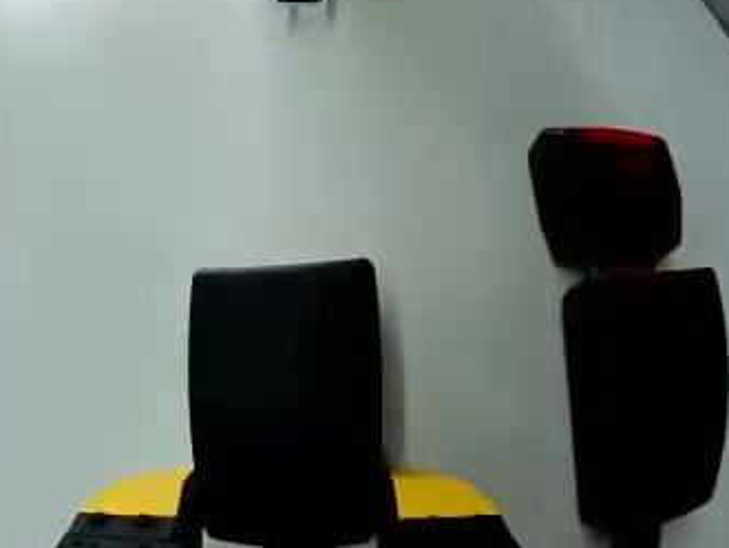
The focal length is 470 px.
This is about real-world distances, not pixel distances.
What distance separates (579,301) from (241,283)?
0.094 m

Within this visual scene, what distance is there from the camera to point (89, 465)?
0.415 ft

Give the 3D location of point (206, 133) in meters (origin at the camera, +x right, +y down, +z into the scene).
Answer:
(-0.061, -0.055, 0.171)

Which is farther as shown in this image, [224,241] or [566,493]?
[224,241]

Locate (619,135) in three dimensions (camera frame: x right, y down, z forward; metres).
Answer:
(0.090, -0.045, 0.140)

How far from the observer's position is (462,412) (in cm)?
13.7

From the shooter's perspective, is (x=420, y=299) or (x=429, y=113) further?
(x=429, y=113)

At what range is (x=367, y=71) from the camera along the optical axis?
18.2 centimetres

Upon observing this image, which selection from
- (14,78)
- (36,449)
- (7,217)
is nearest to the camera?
(36,449)

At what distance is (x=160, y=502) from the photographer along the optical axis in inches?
3.27

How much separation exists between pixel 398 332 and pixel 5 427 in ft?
0.479

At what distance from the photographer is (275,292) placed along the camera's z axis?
11.6 centimetres

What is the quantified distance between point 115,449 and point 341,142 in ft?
0.441

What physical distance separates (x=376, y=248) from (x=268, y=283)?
0.048 metres

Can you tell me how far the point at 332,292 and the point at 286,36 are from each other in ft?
0.444

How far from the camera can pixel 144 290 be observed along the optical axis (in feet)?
0.486

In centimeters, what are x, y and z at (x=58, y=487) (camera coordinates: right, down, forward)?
(-10.0, 7.6, 12.3)

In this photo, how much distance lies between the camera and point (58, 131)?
17.3 cm

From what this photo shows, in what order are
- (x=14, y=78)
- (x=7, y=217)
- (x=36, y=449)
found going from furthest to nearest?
(x=14, y=78)
(x=7, y=217)
(x=36, y=449)

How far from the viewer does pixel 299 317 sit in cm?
11.5

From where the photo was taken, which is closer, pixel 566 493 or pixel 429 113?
pixel 566 493

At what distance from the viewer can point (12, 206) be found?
0.159 meters

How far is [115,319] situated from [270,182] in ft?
0.242
